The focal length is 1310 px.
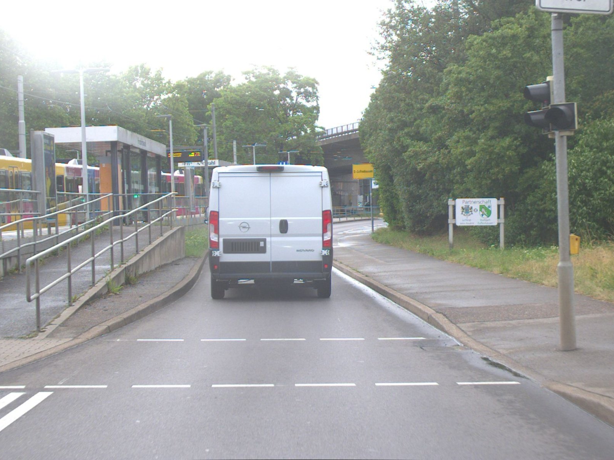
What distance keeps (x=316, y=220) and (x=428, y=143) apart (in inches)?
582

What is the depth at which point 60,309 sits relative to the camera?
17.2 m

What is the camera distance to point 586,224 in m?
30.8

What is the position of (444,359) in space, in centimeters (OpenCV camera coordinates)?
(136, 127, 1294)

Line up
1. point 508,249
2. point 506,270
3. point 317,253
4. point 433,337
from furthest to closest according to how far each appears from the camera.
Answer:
point 508,249 > point 506,270 > point 317,253 > point 433,337

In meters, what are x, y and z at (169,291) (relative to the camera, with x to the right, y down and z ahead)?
(-2.16, 0.96, 20.64)

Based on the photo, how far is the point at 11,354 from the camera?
513 inches

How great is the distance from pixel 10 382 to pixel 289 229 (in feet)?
32.7

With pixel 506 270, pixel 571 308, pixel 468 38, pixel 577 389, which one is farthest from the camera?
pixel 468 38

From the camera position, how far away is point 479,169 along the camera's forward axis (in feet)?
110

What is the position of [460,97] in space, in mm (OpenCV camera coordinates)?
(4234, -3622, 36222)

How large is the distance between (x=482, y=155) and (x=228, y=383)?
72.6 ft

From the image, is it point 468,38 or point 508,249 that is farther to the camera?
point 468,38

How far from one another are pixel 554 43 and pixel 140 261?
14.5 meters

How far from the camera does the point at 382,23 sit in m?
43.3

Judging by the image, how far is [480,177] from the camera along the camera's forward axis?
3338 cm

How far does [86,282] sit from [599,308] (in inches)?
313

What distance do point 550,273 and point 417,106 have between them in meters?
18.5

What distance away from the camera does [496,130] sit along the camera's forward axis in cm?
3317

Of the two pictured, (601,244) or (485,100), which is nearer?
(601,244)

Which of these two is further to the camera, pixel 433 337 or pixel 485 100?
pixel 485 100

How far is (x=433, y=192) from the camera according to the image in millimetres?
43432

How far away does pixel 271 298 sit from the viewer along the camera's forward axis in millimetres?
20902
